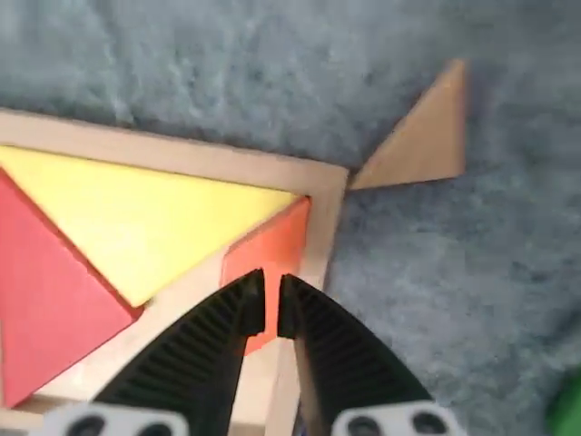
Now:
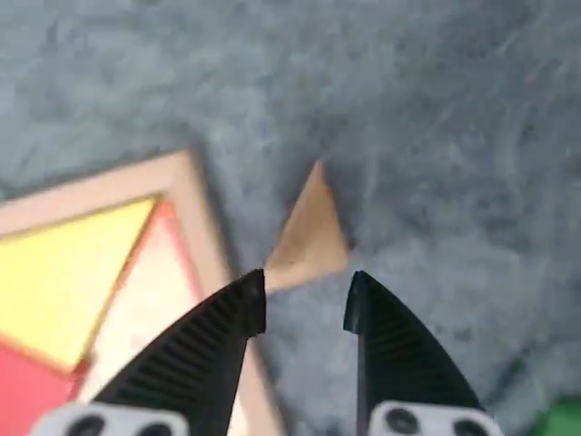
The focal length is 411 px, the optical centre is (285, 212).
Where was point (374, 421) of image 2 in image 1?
on the gripper
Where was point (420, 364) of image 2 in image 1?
on the gripper
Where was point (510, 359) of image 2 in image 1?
[575, 305]
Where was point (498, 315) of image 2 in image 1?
[577, 259]
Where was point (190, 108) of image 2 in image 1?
out of view
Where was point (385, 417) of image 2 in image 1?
on the gripper
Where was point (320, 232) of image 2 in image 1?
[436, 133]
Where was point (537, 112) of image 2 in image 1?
out of view
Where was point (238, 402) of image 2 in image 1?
hidden
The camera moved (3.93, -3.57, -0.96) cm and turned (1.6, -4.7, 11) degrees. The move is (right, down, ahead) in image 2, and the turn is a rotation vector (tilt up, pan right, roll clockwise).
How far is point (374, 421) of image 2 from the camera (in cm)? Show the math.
In image 1: it moves with the camera, so can't triangulate
Depth by eye ≈ 7.2 cm
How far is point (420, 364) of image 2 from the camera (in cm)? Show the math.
In image 1: it moves with the camera, so can't triangulate
Depth by eye ≈ 8.8 cm
